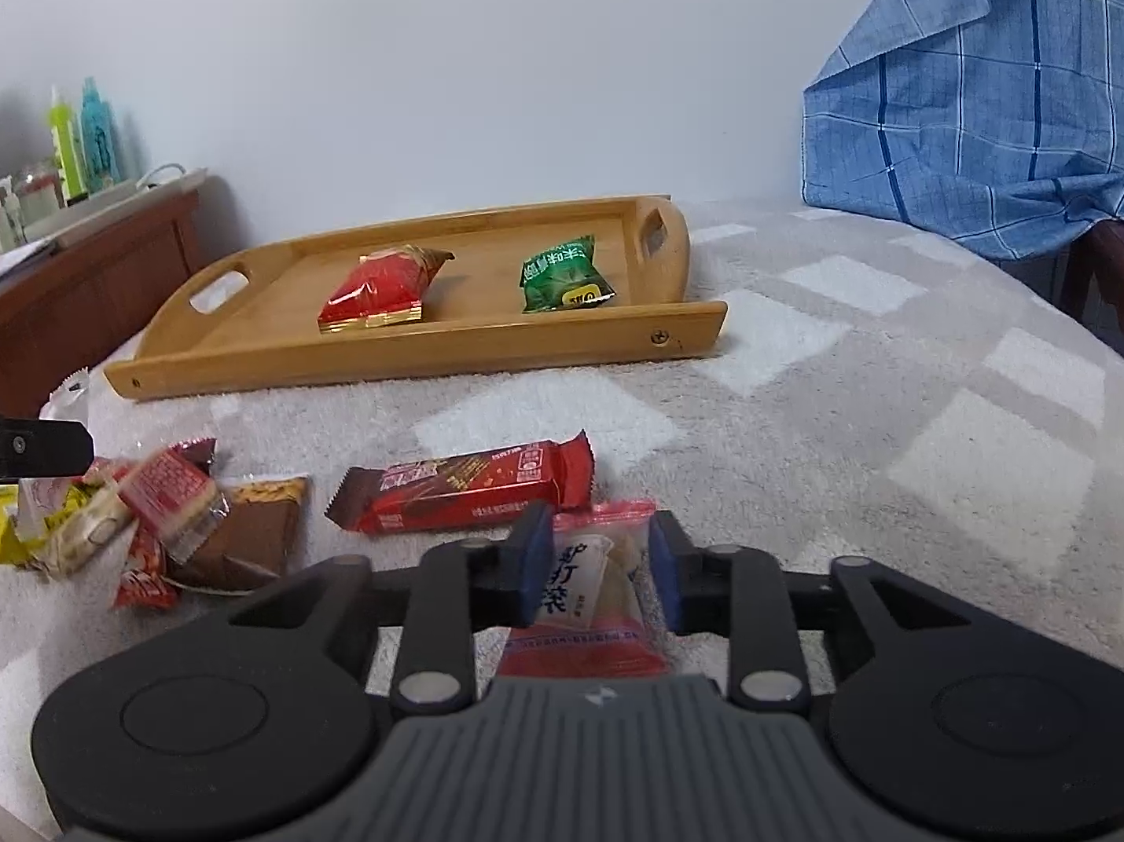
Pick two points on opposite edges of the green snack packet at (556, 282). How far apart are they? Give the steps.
Actual size ≈ 4.0 cm
Opposite edges: (524, 294), (595, 268)
Size in the image = √((595 - 524)² + (294 - 268)²) = 76 px
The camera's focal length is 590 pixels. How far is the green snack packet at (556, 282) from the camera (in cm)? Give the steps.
Depth = focal length · actual size / size in the image = 590 · 4.0 / 76 = 31.1 cm
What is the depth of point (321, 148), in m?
0.666
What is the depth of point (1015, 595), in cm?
15.2
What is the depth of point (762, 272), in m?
0.384
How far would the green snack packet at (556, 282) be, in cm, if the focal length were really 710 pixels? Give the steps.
Depth = focal length · actual size / size in the image = 710 · 4.0 / 76 = 37.4 cm
